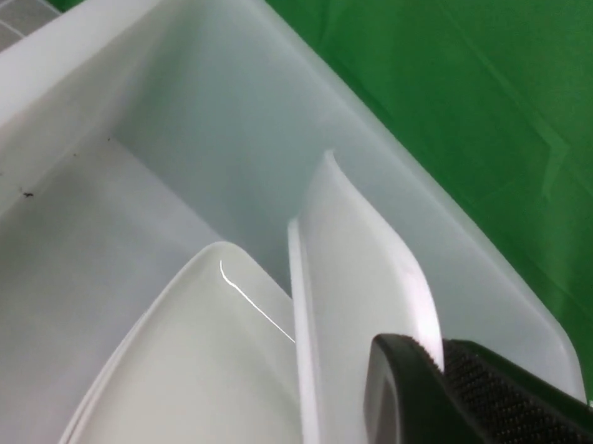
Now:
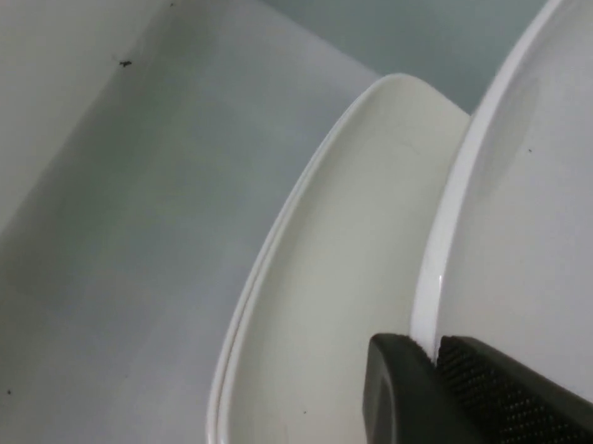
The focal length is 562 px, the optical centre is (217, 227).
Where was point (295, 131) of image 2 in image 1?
[150, 268]
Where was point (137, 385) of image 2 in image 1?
out of view
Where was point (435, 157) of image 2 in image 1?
[246, 306]
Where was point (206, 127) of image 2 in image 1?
[81, 254]
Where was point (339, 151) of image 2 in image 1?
[179, 291]
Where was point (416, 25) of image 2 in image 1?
[247, 208]
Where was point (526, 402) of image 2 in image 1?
on the gripper
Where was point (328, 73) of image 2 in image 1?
[181, 228]
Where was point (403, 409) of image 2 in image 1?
on the gripper
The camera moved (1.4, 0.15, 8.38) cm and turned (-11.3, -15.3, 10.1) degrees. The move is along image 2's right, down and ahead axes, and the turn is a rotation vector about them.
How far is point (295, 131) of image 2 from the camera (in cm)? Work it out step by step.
In image 1: (150, 268)
Lens distortion: small
With the camera's turn undone = (150, 268) rotated by (11.3, 15.3, -10.1) degrees = (299, 154)
Shift in y = 154 − 131 = 23 px
Pixels from centre = 154 − 227 = -73 px
Depth = (focal length × move down − pixels from centre × move ahead) ÷ shift = (562 × 0.15 − (-73) × 8.38) ÷ 23 = (84.3 − (-611.74)) ÷ 23 = 696.04 ÷ 23 = 30.3 cm
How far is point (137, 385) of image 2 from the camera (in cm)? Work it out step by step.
In image 1: out of view, so can't triangulate
Depth by eye ≈ 21.2 cm
